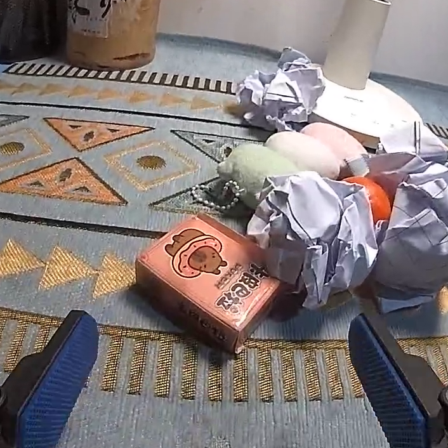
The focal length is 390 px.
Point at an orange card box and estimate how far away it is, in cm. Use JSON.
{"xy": [204, 276], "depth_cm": 16.3}
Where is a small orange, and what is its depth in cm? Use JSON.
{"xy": [381, 204], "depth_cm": 19.0}
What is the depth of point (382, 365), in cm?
8.8
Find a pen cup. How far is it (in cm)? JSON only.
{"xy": [113, 7], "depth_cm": 30.9}
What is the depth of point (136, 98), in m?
0.317
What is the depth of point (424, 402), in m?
0.069
